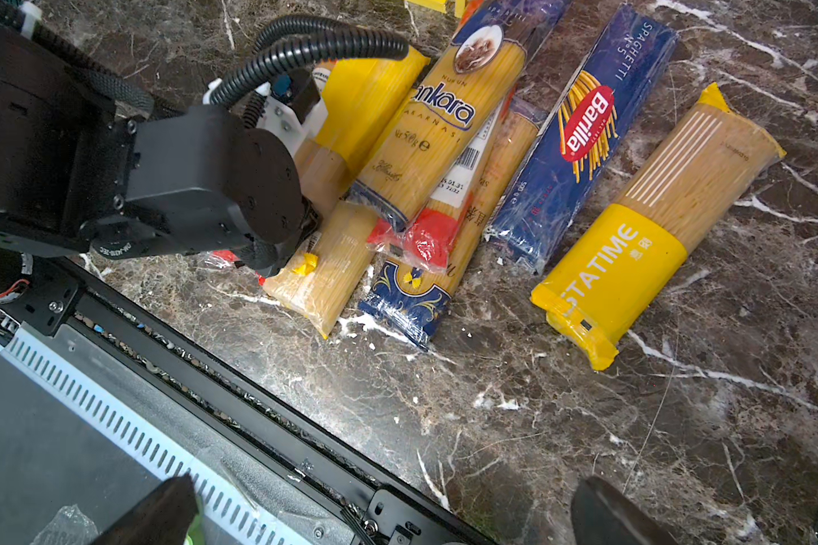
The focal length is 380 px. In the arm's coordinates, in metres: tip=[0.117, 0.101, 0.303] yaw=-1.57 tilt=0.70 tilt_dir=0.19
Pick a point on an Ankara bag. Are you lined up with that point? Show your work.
Ankara bag: at (442, 123)
Where the gripper would land, going straight down: (426, 402)
Error right in the image ≈ 0.026 m
Error up in the image ≈ 0.234 m
Image right, in the arm's axes = (cos(yaw), sin(yaw)) = (cos(-1.57), sin(-1.57)) = (0.001, -1.000)
Image up, in the arm's axes = (-sin(yaw), cos(yaw)) = (1.000, 0.001)
Move = error right * image right + error up * image up = 0.026 * (0.001, -1.000) + 0.234 * (1.000, 0.001) = (0.234, -0.026) m
Target = tip + move = (0.117, 0.101) + (0.234, -0.026) = (0.351, 0.075) m
Length of the move = sqrt(0.234^2 + (-0.026)^2) = 0.235 m
Lined up (within 0.02 m)? 0.235 >= 0.02, so no
